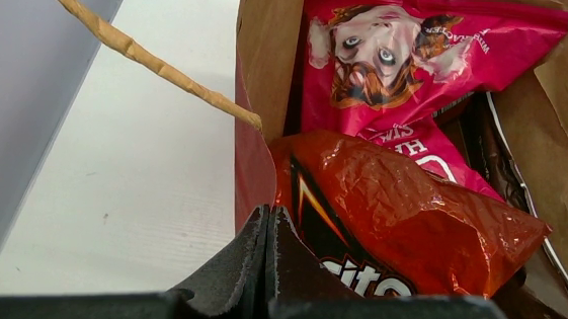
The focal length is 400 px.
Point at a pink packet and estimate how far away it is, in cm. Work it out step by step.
Location: (392, 56)
Edge pixels: (307, 59), (519, 75)
Size in the image = sqrt((519 - 307)^2 + (75 - 59)^2) = 213 px
Physical size ≈ 13.5 cm
Depth = focal length * physical size / size in the image = 400 * 13.5 / 213 = 25.4 cm
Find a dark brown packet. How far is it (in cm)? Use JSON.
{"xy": [541, 298], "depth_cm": 21.7}
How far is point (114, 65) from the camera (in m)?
0.46
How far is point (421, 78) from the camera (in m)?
0.24
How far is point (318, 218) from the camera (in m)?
0.20
